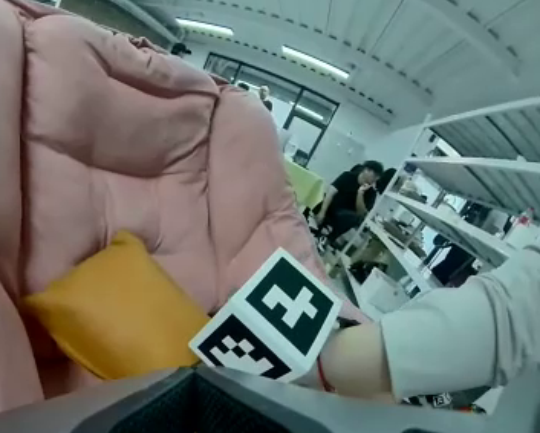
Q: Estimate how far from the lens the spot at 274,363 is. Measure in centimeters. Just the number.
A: 13.3
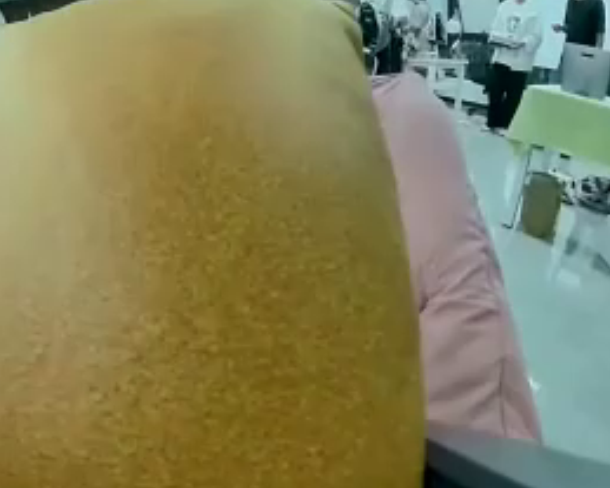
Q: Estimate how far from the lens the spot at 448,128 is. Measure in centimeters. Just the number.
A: 47.0
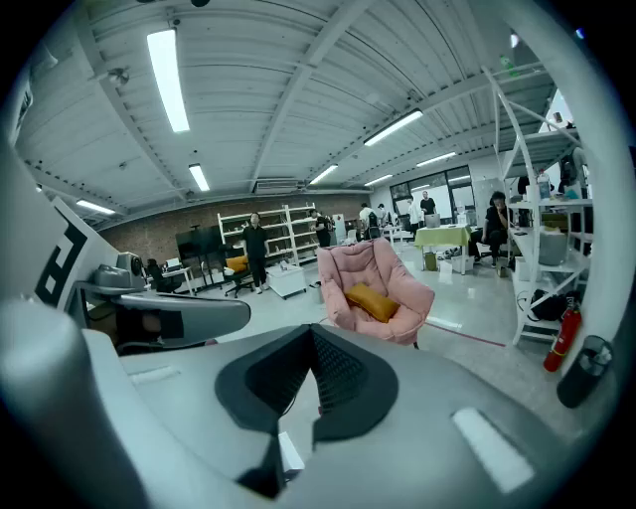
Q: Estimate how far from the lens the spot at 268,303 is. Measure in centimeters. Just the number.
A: 232.6
